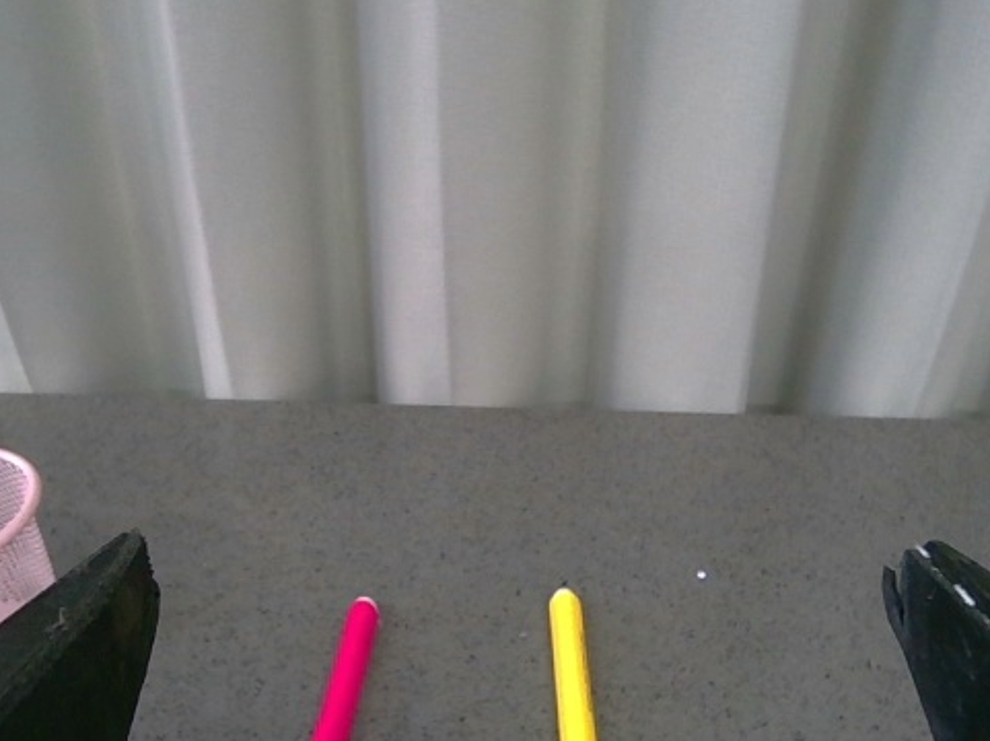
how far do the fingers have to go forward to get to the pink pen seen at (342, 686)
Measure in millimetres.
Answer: Moving straight along its axis, the tool tip reaches the level of the pink pen seen at (342, 686) after 197 millimetres.
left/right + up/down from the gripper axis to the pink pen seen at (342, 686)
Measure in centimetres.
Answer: The in-plane displacement from the gripper axis to the pink pen seen at (342, 686) amounts to 5.4 centimetres left and 26.2 centimetres down.
